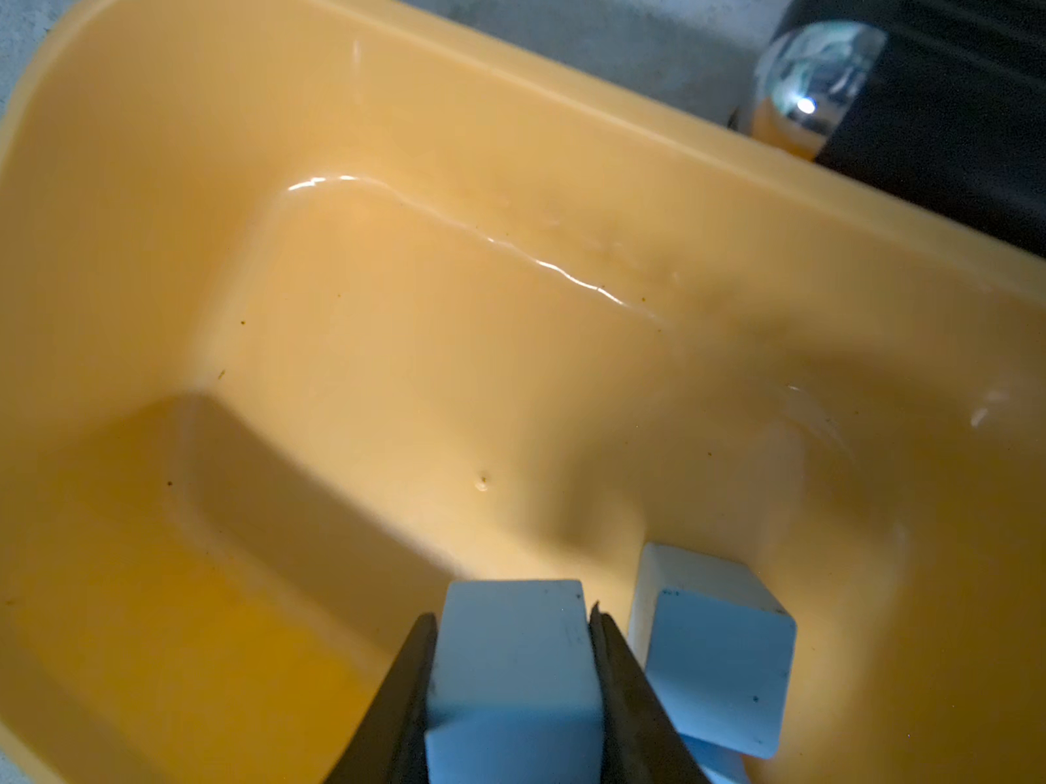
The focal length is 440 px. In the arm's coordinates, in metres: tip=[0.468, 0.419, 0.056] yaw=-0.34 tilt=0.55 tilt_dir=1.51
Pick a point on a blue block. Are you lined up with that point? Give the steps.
Blue block: at (516, 720)
Going straight down, the gripper lands at: (510, 638)
Error right in the image ≈ 0.006 m
Error up in the image ≈ 0.004 m
Image right, in the arm's axes = (cos(yaw), sin(yaw)) = (cos(-0.34), sin(-0.34)) = (0.943, -0.333)
Image up, in the arm's axes = (-sin(yaw), cos(yaw)) = (0.333, 0.943)
Move = error right × image right + error up × image up = 0.006 × (0.943, -0.333) + 0.004 × (0.333, 0.943) = (0.007, 0.002) m
New position = tip + move = (0.468, 0.419) + (0.007, 0.002) = (0.475, 0.421) m
Length of the move = √(0.007² + 0.002²) = 0.007 m
Lined up (within 0.02 m)? 0.007 < 0.02, so yes
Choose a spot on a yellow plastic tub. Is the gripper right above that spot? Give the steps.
Yellow plastic tub: at (381, 317)
Going straight down, the gripper lands at: (510, 638)
Error right in the image ≈ -0.050 m
Error up in the image ≈ 0.075 m
Image right, in the arm's axes = (cos(yaw), sin(yaw)) = (cos(-0.34), sin(-0.34)) = (0.943, -0.333)
Image up, in the arm's axes = (-sin(yaw), cos(yaw)) = (0.333, 0.943)
Move = error right × image right + error up × image up = -0.050 × (0.943, -0.333) + 0.075 × (0.333, 0.943) = (-0.022, 0.087) m
New position = tip + move = (0.468, 0.419) + (-0.022, 0.087) = (0.446, 0.506) m
Length of the move = √((-0.022)² + 0.087²) = 0.090 m
Lined up (within 0.02 m)? 0.090 ≥ 0.02, so no
